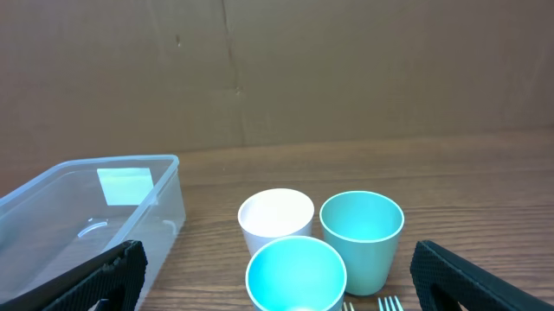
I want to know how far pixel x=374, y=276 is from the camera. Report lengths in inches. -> 10.2 inches.
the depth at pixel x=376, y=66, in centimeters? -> 55.3 centimeters.
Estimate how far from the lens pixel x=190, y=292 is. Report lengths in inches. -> 12.0 inches.
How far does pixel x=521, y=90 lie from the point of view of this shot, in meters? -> 0.559 meters.
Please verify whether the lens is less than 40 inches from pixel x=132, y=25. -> Yes.
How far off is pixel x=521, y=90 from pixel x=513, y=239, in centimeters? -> 39.2 centimeters.
